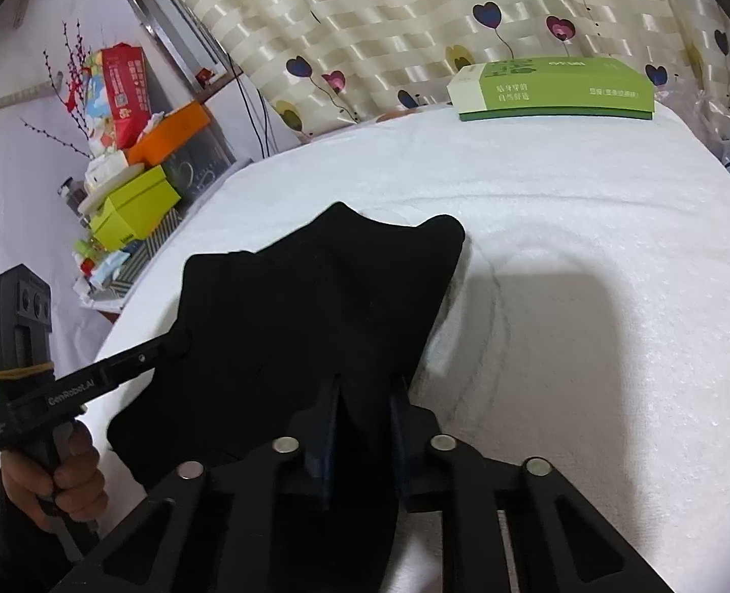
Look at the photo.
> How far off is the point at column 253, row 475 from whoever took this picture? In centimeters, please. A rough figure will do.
About 6 cm.
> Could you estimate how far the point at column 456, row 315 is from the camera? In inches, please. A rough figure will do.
About 6 in.
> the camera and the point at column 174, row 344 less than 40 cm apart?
Yes.
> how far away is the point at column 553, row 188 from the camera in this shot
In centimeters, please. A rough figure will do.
About 18 cm.
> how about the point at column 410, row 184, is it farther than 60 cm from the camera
No.
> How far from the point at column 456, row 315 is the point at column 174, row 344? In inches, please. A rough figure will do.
About 7 in.
